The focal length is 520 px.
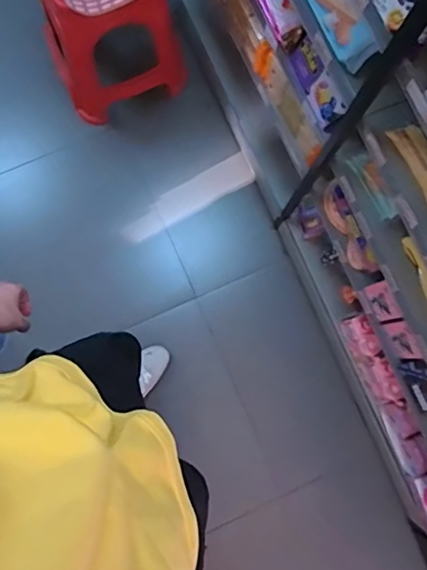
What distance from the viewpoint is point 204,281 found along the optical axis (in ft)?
5.331

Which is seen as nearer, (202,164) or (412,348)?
(412,348)

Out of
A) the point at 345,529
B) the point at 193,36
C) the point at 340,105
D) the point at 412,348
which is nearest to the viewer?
the point at 340,105

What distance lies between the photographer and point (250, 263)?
1617mm

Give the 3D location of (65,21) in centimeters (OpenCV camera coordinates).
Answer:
(-36.8, -65.6, 125.2)

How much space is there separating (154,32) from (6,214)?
2.371ft

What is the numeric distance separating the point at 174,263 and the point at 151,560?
49.45 inches

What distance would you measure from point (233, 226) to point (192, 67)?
0.528 metres

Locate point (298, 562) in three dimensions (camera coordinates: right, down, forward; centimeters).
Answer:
(28.5, 92.9, 183.6)

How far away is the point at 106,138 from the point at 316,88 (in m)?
0.833

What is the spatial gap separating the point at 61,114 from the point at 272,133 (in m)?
0.666

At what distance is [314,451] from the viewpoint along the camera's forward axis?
1692 mm

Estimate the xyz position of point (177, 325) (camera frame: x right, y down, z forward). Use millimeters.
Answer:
(-114, 123, 1644)

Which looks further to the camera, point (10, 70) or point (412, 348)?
point (10, 70)

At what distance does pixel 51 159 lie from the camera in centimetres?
164.1

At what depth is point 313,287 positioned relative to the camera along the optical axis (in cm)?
156.5

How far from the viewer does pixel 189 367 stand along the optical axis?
1.717 metres

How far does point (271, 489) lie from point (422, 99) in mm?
1343

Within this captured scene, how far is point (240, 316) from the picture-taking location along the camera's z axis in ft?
5.487

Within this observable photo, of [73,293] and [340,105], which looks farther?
[73,293]

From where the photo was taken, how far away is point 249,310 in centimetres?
167.0

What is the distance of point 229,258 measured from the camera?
5.345 ft

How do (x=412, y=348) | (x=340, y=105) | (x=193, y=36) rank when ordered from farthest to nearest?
(x=193, y=36) > (x=412, y=348) > (x=340, y=105)
